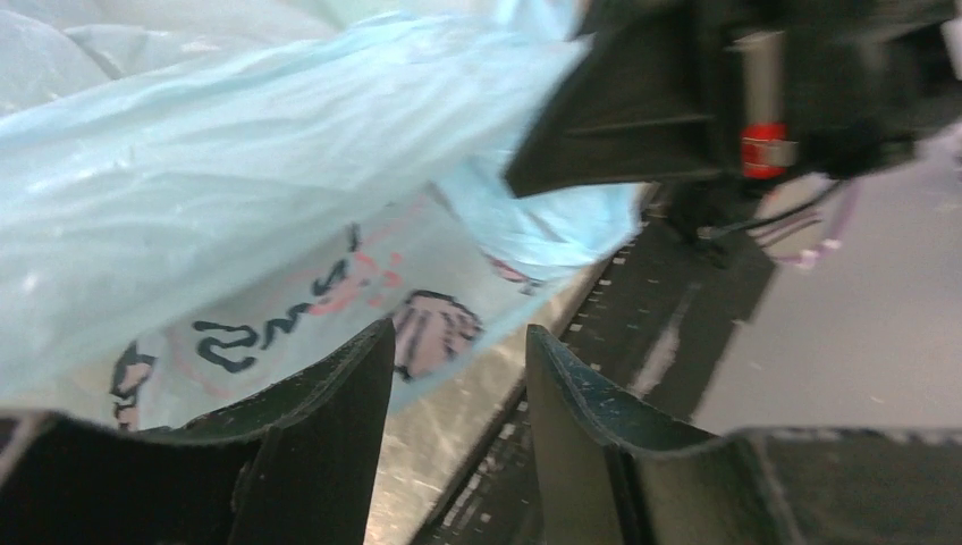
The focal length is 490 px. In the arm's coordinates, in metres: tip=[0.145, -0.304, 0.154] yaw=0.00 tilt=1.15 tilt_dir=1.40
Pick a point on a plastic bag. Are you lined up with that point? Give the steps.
Plastic bag: at (192, 170)
Where the gripper would land, going straight down: (381, 357)
Offset right in the picture ~ -0.101 m
Offset up in the picture ~ 0.085 m
Picture right, in the arm's axes = (cos(yaw), sin(yaw)) = (cos(0.00), sin(0.00)) = (1.000, 0.000)
Picture up, in the arm's axes = (-sin(yaw), cos(yaw)) = (0.000, 1.000)
Move = offset right * picture right + offset up * picture up = -0.101 * (1.000, 0.000) + 0.085 * (0.000, 1.000) = (-0.101, 0.085) m
New position = tip + move = (0.145, -0.304) + (-0.101, 0.085) = (0.044, -0.219) m
Distance to move = sqrt((-0.101)**2 + 0.085**2) = 0.132 m
Lined up (within 0.02 m)? 0.132 >= 0.02, so no
